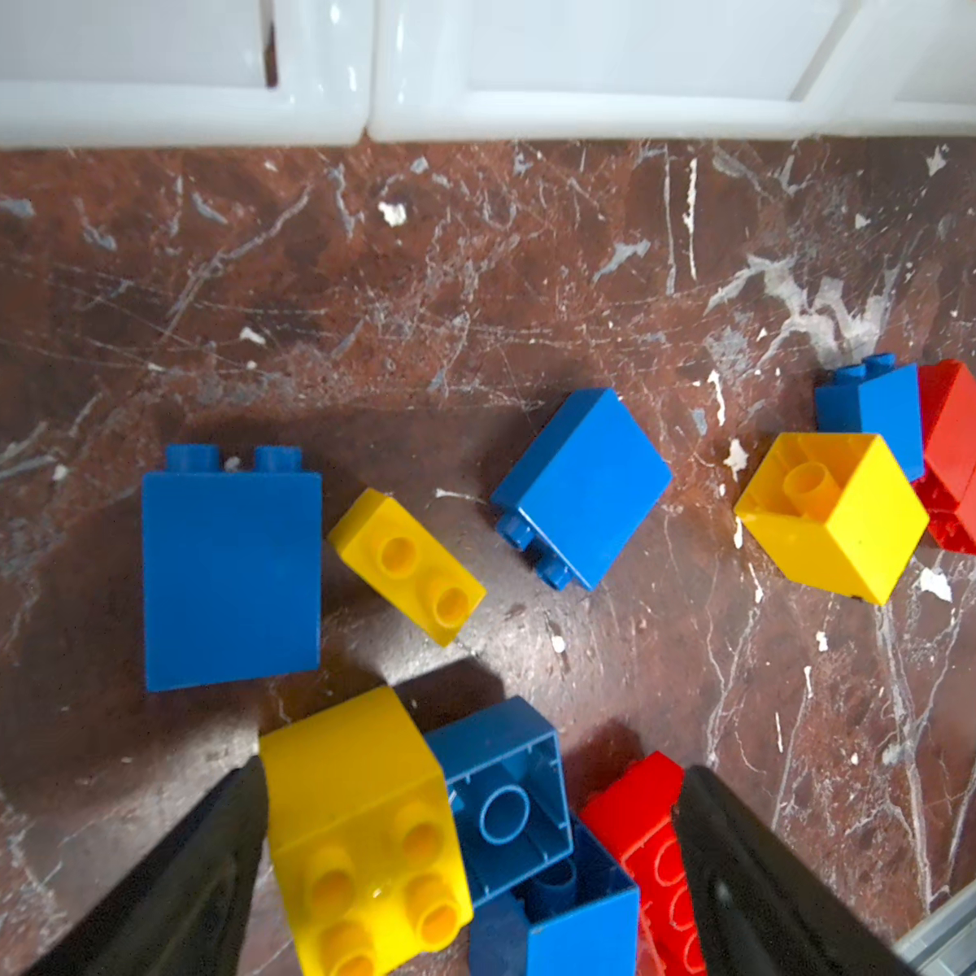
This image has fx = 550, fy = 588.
**Question:** Suppose the blue lego at (231, 526) was accidentally set down in the blue brick at (497, 750)'s spot. To return it, should it go left or right in this view?
**Answer:** left

**Question:** If sunlight bounced off a mirror at the blue lego at (231, 526) and landed on the blue brick at (497, 750), which way in the frame would the reflected light travel, right or left?
**Answer:** right

